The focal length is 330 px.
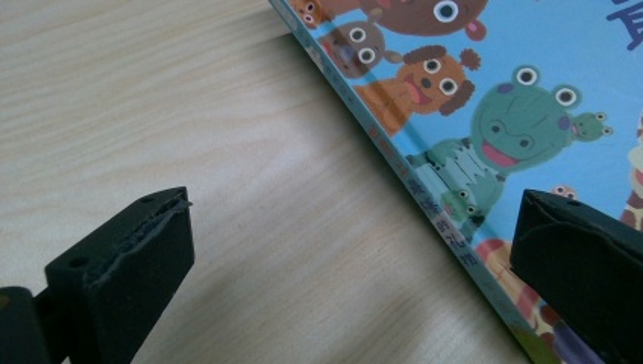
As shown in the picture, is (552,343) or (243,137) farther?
(243,137)

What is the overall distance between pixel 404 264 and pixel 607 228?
0.072 m

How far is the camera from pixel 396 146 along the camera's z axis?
107 mm

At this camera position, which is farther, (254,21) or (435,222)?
(254,21)

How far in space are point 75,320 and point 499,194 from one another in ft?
0.358

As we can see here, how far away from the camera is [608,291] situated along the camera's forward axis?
0.060m

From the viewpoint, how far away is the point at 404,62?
123mm

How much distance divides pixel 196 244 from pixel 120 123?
6.3 cm

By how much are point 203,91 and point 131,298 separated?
0.107 metres

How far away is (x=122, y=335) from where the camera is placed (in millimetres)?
62

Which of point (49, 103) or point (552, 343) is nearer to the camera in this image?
point (552, 343)

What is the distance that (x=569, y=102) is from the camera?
105 mm

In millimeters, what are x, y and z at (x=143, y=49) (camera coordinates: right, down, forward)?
(-85, -63, 156)

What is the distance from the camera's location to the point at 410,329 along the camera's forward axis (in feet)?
0.378

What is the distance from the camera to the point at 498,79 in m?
0.112

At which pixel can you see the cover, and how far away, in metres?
[487,99], 0.111 metres

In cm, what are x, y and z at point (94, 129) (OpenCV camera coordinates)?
(-9.1, -2.1, 13.1)

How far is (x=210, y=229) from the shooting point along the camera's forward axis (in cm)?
12.0
